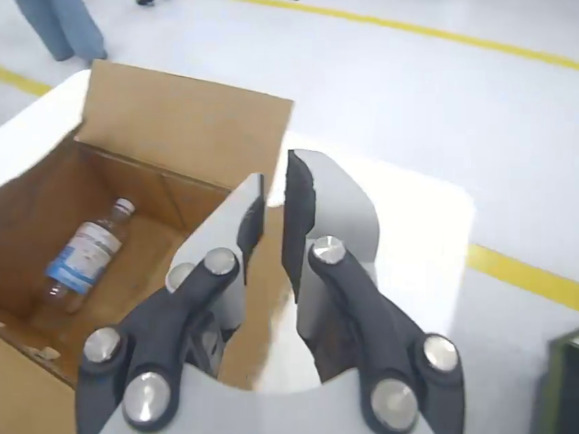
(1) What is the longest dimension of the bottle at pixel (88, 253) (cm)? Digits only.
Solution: 18.2
